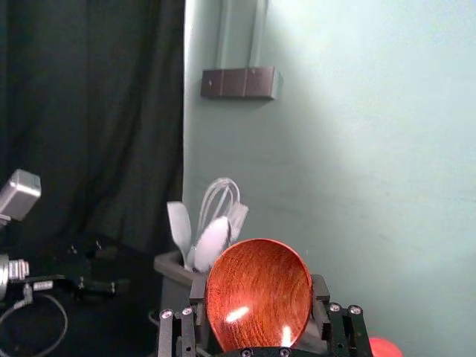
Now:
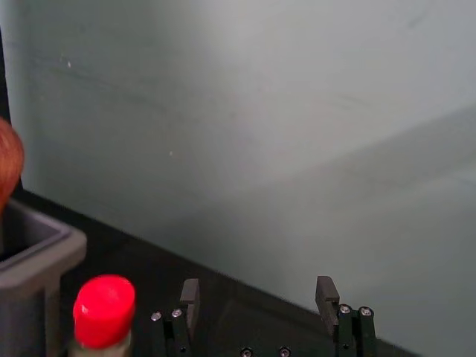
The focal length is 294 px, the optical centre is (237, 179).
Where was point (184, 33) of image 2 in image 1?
[315, 156]
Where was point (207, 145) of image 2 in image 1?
[341, 243]
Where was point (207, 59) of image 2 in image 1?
[336, 173]
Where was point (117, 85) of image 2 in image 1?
[260, 197]
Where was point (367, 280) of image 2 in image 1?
out of view
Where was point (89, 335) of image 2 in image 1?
out of view
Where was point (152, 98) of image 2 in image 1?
[289, 206]
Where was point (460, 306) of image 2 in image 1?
out of view
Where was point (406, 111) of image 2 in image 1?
out of view
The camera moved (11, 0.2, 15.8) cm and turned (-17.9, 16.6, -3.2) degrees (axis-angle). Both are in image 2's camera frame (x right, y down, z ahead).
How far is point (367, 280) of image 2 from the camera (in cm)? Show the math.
Same point in image 1: out of view, so can't triangulate
Depth by eye ≈ 69.8 cm
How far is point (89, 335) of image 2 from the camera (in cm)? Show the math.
Same point in image 1: out of view, so can't triangulate
Depth by eye ≈ 15.2 cm
